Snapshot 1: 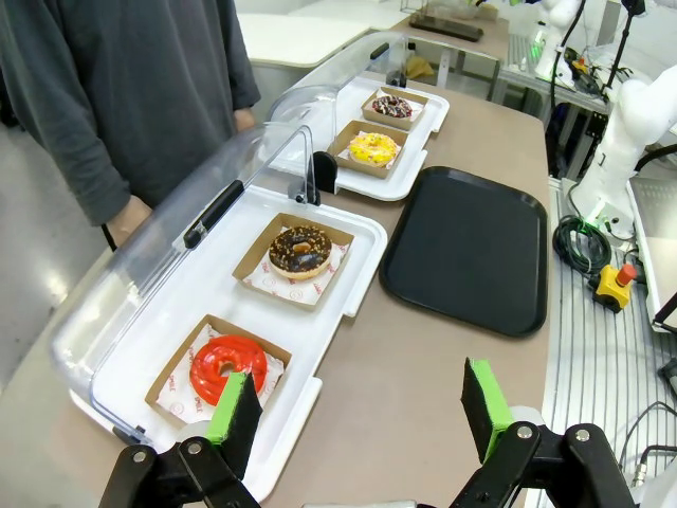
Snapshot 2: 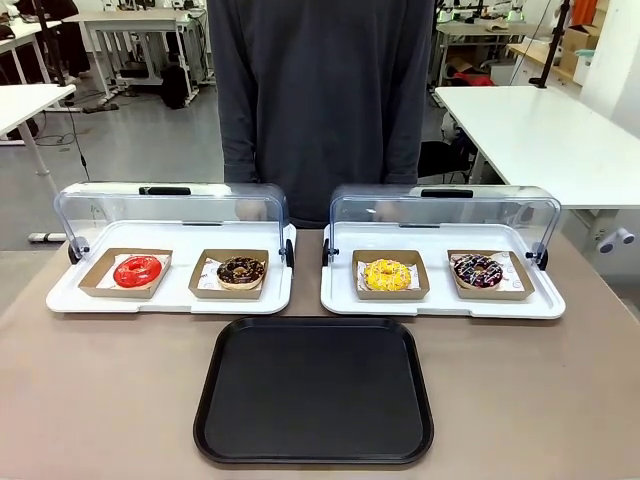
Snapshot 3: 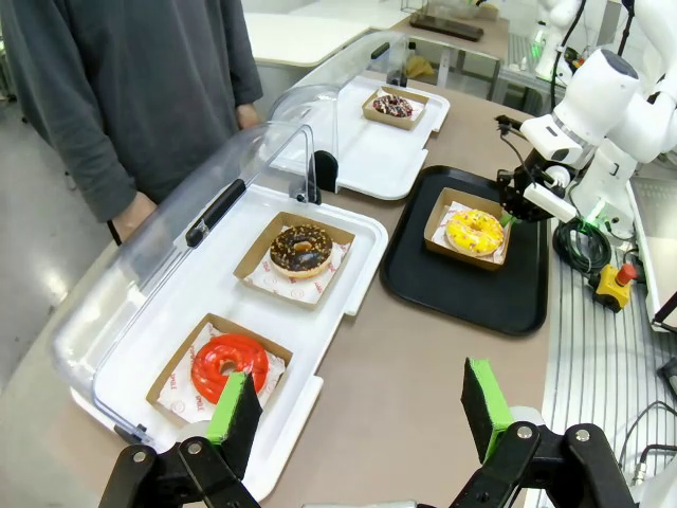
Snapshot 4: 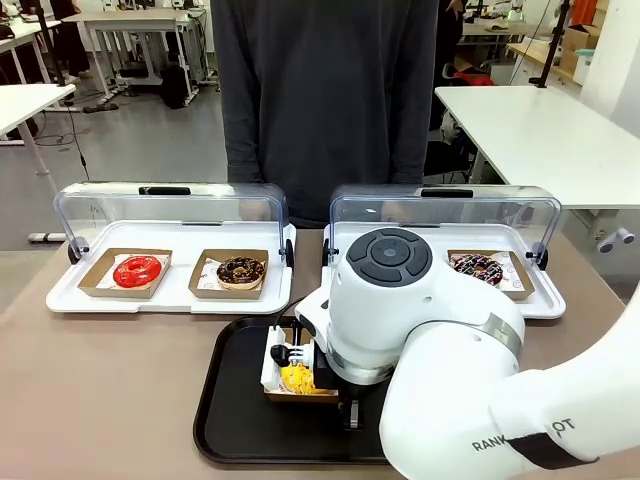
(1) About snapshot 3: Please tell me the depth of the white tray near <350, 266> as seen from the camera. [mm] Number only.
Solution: 566
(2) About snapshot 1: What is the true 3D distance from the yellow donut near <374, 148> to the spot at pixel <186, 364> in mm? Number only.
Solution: 523
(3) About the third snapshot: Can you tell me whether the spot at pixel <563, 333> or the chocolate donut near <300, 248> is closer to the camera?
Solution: chocolate donut near <300, 248>
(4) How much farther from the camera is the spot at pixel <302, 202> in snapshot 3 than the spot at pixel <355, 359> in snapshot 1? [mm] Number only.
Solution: 147
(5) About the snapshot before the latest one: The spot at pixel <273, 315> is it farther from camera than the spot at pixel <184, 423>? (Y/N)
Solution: Y
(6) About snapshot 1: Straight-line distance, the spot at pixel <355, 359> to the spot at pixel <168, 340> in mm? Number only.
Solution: 253
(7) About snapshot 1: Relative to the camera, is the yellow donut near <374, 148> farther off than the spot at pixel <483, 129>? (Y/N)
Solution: N
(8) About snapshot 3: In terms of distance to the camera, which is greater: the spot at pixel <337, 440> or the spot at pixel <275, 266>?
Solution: spot at pixel <275, 266>
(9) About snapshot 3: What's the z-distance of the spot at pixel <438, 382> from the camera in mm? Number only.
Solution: 459
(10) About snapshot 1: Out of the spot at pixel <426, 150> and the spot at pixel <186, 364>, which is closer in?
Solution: spot at pixel <186, 364>
